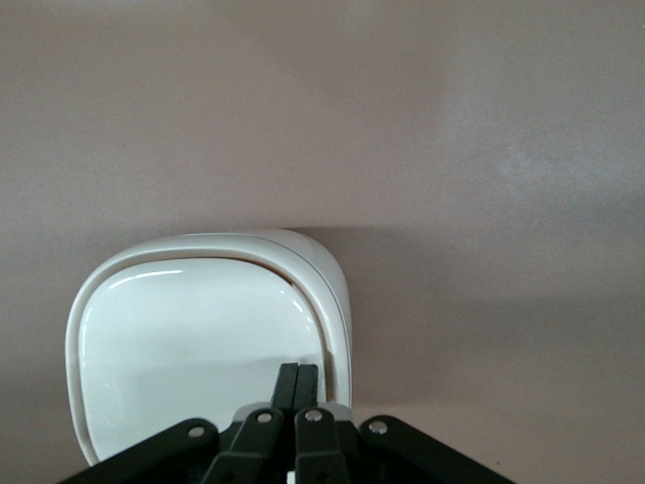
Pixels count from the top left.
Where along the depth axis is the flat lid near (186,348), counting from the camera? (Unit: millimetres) The flat lid near (186,348) sits about 168 millimetres away.
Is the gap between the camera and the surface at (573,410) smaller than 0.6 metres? yes
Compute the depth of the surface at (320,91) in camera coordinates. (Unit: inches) Roughly 11 inches from the viewpoint.
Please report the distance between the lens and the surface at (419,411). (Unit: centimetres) Looks like 30 centimetres.
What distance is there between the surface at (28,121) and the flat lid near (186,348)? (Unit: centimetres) The distance is about 27 centimetres.
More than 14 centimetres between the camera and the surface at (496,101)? yes
